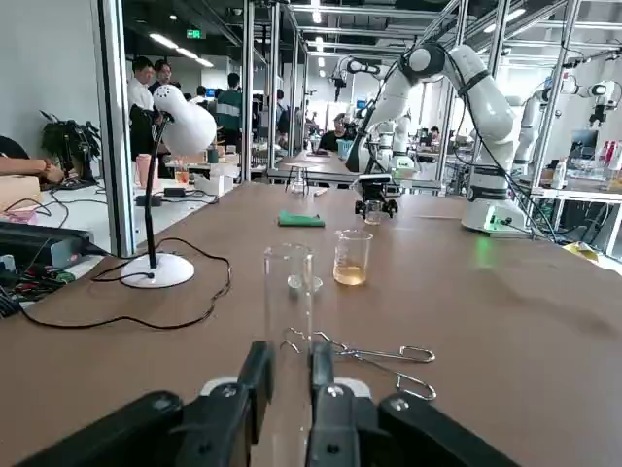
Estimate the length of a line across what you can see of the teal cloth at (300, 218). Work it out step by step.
True span ≈ 13.7 cm
Edge pixels: (279, 218), (320, 218)
Span in the image = 320 - 279 = 41 px
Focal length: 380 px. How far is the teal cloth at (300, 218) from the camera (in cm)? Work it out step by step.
Distance = focal length · true span / span in the image = 380 · 13.7 / 41 = 127.0 cm
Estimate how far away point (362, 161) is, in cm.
143.2
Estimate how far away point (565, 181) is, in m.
2.658
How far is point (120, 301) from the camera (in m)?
0.638
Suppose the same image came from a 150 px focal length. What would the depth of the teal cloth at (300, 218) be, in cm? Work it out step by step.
Distance = focal length · true span / span in the image = 150 · 13.7 / 41 = 50.1 cm
